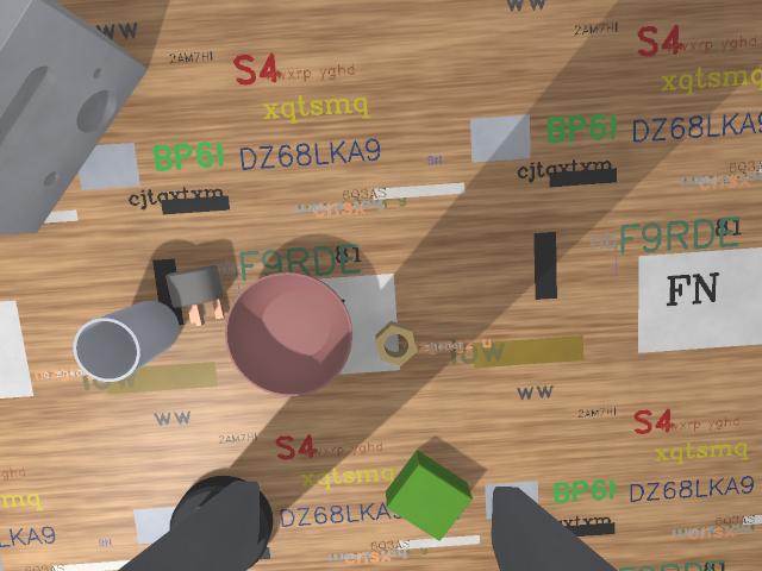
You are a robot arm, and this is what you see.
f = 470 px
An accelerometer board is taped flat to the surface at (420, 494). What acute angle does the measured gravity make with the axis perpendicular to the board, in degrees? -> 0°
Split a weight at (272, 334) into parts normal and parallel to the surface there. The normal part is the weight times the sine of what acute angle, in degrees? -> 90°
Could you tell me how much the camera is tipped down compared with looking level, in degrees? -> 81°
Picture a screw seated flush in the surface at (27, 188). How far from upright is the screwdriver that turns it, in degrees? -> 90°
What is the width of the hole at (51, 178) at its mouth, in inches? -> 0.6 inches
